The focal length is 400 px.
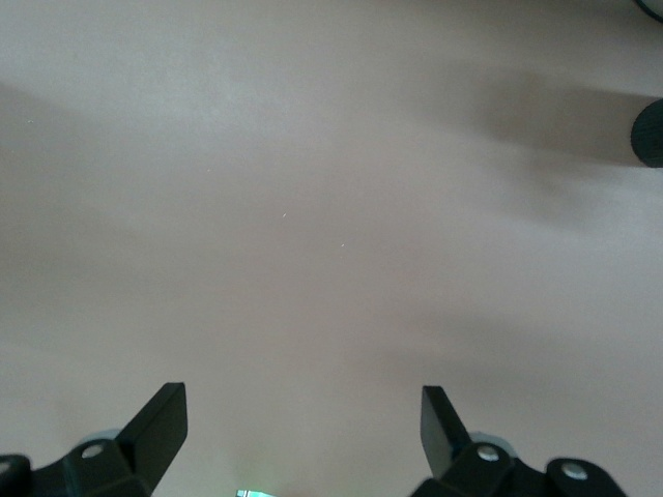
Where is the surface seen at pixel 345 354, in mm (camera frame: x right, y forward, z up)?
(18, 632, -165)

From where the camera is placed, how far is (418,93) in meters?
0.564

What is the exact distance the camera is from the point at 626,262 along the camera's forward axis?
1.934 feet

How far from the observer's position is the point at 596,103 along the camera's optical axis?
1.821ft

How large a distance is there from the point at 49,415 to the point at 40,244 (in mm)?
296

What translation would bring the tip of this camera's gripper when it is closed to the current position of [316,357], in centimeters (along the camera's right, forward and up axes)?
(-1.7, 47.2, -11.1)

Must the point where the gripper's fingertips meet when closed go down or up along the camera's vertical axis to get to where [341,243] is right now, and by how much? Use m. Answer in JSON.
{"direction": "up", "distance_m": 0.069}

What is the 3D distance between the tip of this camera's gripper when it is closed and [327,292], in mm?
454

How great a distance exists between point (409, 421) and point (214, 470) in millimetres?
342

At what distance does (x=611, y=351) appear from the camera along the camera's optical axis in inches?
24.10

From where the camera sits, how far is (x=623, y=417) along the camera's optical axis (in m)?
0.628

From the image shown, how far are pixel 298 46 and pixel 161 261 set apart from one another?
380mm

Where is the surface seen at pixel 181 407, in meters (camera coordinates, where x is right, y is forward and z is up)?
(-0.057, 0.149, -0.059)

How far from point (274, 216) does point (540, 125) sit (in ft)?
1.326

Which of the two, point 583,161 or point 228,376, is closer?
point 583,161

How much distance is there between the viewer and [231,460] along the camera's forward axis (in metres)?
0.674

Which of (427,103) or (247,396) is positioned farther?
(247,396)

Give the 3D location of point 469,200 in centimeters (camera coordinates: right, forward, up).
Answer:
(19.8, 58.5, 7.3)

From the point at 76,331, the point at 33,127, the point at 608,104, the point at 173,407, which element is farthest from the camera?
the point at 76,331

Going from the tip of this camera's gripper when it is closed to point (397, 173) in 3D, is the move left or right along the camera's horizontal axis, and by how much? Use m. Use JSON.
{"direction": "right", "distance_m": 0.103}

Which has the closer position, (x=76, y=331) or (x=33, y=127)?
(x=33, y=127)

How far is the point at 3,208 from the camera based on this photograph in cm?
61.8

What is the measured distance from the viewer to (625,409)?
0.626 m

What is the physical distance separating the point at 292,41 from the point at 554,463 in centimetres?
58.8

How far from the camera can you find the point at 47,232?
622 mm

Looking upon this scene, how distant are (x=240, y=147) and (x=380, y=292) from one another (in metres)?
0.300

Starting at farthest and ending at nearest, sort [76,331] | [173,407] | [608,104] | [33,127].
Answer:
[76,331], [33,127], [608,104], [173,407]
